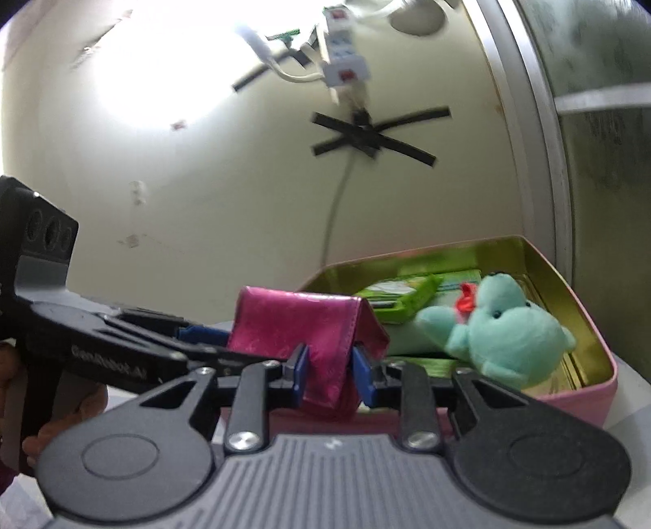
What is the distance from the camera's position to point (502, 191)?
0.458m

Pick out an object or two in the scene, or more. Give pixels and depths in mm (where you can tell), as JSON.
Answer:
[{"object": "mint plush toy", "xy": [501, 330]}, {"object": "tin", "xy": [570, 399], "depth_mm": 126}, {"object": "power strip", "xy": [342, 61], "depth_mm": 344}]

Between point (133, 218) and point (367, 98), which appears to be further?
point (133, 218)

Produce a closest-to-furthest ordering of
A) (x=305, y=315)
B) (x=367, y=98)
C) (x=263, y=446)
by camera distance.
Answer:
(x=263, y=446), (x=305, y=315), (x=367, y=98)

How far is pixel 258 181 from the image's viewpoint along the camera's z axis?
18.68 inches

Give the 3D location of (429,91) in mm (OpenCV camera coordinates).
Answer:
(154, -303, 411)

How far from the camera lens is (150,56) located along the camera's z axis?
391 mm

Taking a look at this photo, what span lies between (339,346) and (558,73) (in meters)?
0.524

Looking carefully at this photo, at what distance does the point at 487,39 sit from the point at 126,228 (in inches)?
30.53

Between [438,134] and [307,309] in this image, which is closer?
[307,309]

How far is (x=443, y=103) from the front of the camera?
41.6cm

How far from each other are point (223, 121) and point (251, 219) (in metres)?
0.180

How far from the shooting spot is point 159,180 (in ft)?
1.564

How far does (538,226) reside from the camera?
466 mm

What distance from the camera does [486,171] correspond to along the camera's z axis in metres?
0.449

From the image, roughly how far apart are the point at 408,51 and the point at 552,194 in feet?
1.124

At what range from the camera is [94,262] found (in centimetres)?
54.0

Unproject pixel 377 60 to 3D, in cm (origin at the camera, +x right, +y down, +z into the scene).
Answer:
(6.9, -35.2, 39.8)
